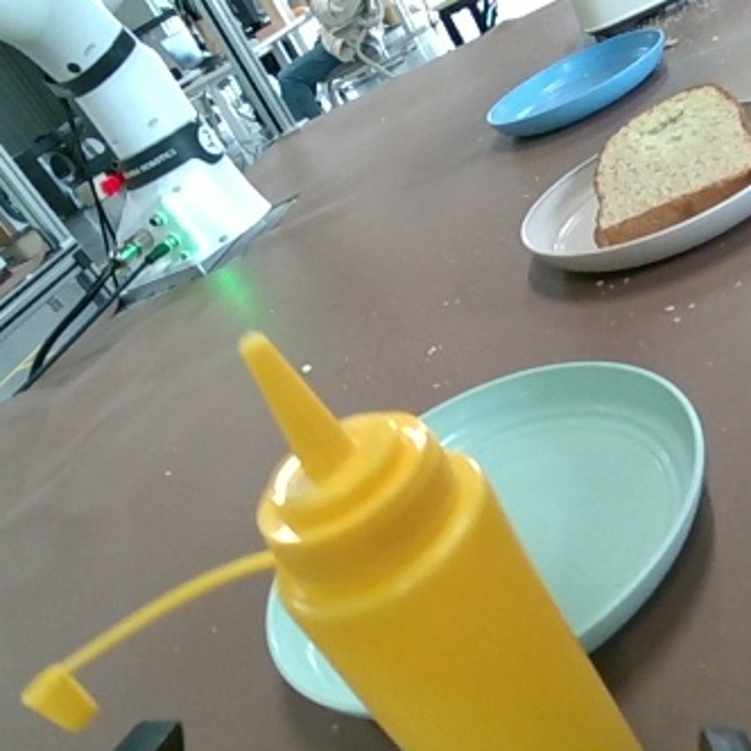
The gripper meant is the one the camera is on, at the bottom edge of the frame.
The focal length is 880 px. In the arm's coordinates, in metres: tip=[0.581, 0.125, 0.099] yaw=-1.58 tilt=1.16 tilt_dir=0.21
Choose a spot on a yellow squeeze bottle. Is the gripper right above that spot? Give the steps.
Yellow squeeze bottle: pixel (408, 577)
Going straight down, the gripper lands: below the picture
Offset right in the picture: about 0.007 m
Offset up in the picture: about 0.014 m
Picture right, in the arm's axes = (cos(yaw), sin(yaw)) = (cos(-1.58), sin(-1.58)) = (-0.009, -1.000)
Picture up, in the arm's axes = (-sin(yaw), cos(yaw)) = (1.000, -0.009)
Move = offset right * picture right + offset up * picture up = 0.007 * (-0.009, -1.000) + 0.014 * (1.000, -0.009) = (0.014, -0.007) m
New position = tip + move = (0.581, 0.125) + (0.014, -0.007) = (0.595, 0.118) m
Length of the move = sqrt(0.014^2 + (-0.007)^2) = 0.016 m
Lined up (within 0.02 m)? 0.016 < 0.02, so yes
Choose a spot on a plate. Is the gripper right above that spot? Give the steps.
Plate: pixel (589, 446)
Going straight down, the gripper lands: below the picture
Offset right in the picture: about 0.008 m
Offset up in the picture: about 0.221 m
Picture right, in the arm's axes = (cos(yaw), sin(yaw)) = (cos(-1.58), sin(-1.58)) = (-0.009, -1.000)
Picture up, in the arm's axes = (-sin(yaw), cos(yaw)) = (1.000, -0.009)
Move = offset right * picture right + offset up * picture up = 0.008 * (-0.009, -1.000) + 0.221 * (1.000, -0.009) = (0.221, -0.010) m
New position = tip + move = (0.581, 0.125) + (0.221, -0.010) = (0.802, 0.115) m
Length of the move = sqrt(0.221^2 + (-0.010)^2) = 0.221 m
Lined up (within 0.02 m)? 0.221 >= 0.02, so no
